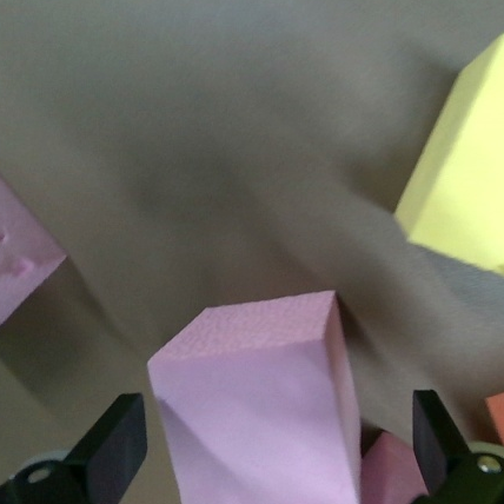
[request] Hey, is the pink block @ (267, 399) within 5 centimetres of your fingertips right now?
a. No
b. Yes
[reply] b
